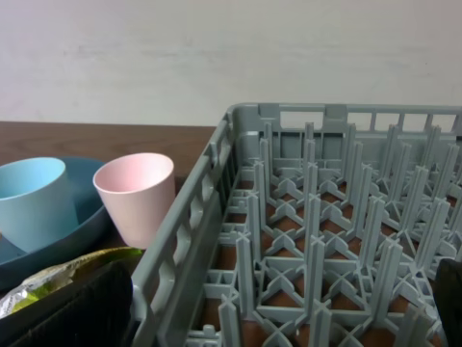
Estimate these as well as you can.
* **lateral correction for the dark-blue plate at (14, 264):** left
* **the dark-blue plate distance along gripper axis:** 0.13 m
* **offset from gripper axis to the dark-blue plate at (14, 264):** left 0.22 m, then down 0.11 m
